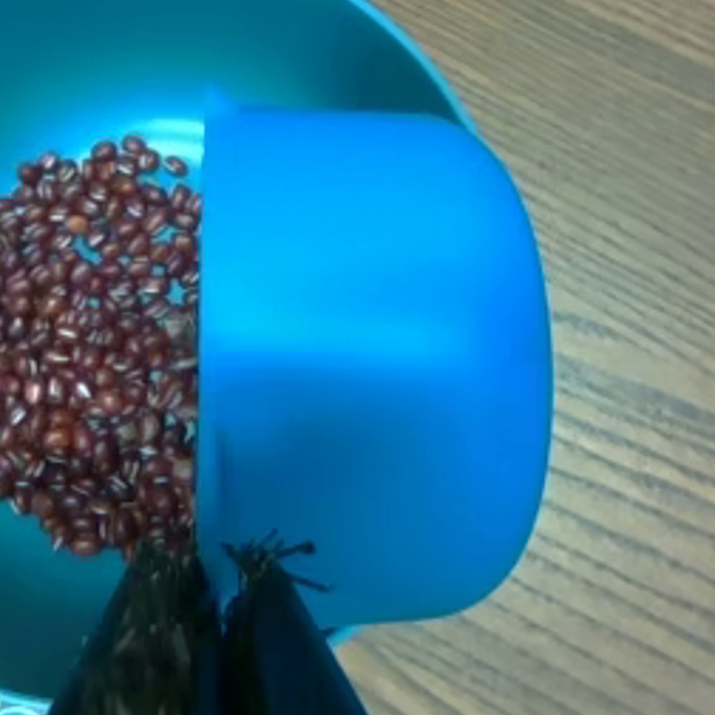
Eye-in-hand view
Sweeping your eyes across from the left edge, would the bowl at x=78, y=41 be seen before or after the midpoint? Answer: Before
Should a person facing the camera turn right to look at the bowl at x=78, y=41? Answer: Yes
